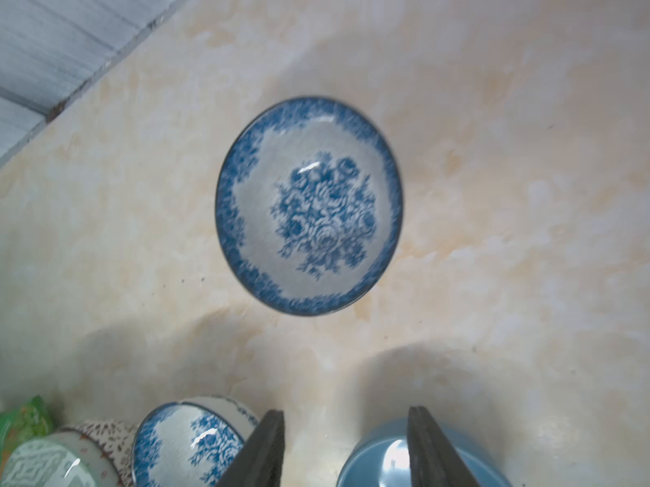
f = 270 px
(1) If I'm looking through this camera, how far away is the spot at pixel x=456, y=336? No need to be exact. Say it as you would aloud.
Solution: Seven inches
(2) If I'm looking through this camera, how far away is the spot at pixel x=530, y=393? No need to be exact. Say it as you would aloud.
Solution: Seven inches
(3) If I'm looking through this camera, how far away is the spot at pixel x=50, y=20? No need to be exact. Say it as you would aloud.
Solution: Ten inches
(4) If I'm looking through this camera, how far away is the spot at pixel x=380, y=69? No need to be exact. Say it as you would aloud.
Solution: Eight inches
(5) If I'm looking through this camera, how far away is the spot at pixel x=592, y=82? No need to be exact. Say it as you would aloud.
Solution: Six inches
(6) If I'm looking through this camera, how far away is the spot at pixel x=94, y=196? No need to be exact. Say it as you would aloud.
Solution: Twelve inches
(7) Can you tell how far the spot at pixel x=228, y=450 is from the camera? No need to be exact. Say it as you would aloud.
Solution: Nine inches
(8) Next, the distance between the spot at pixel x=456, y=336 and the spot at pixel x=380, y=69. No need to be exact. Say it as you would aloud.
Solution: Seven inches
